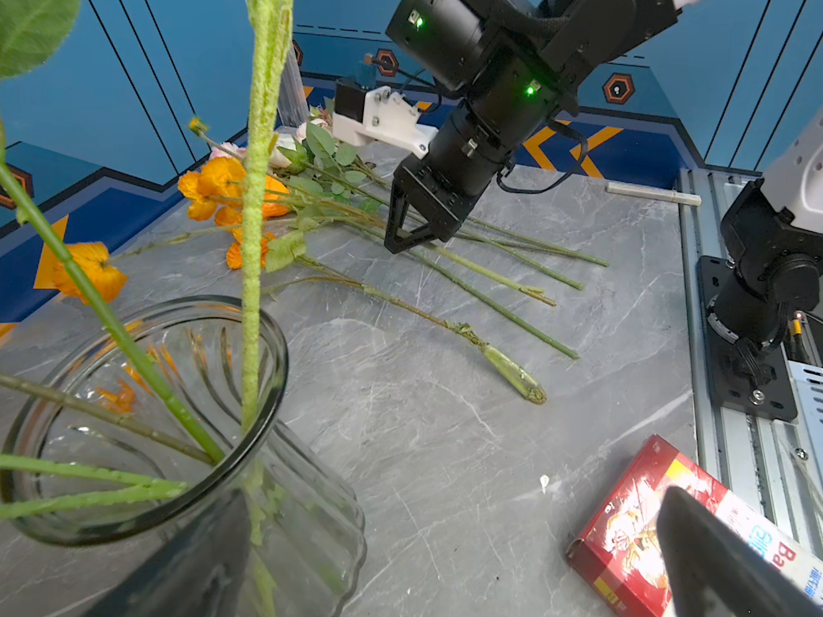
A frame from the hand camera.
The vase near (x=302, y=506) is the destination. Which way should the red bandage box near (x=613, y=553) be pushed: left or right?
Left.
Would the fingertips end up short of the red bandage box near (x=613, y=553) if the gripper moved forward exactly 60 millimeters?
Yes.
